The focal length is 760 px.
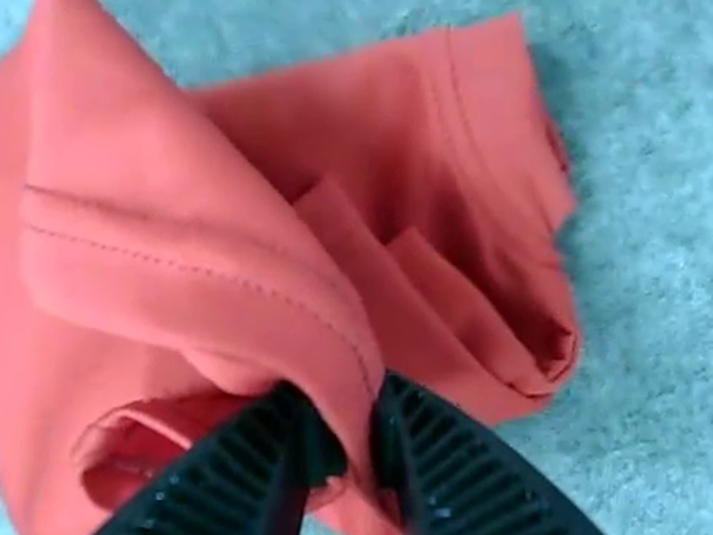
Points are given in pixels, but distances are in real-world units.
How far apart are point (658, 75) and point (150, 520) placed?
7.29 inches

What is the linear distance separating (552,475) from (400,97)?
12.5cm

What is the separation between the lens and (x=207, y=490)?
10.0 cm

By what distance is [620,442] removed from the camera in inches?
9.15

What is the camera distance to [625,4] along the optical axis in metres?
0.21

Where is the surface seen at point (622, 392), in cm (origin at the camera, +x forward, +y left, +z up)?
(23.0, -8.2, -3.8)

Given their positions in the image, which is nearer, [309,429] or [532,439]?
[309,429]

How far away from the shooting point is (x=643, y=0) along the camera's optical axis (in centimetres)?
21.2

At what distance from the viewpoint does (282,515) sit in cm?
10.4

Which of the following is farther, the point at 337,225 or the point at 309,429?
the point at 337,225

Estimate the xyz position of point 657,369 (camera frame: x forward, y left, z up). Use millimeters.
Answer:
(229, -92, -31)

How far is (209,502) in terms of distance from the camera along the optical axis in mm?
98

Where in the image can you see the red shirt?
(204,259)

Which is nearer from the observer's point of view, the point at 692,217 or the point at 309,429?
the point at 309,429

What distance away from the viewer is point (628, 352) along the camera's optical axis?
0.749ft

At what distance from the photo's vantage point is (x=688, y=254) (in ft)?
0.73

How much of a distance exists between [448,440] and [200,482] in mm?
35

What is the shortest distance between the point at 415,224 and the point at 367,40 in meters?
0.05
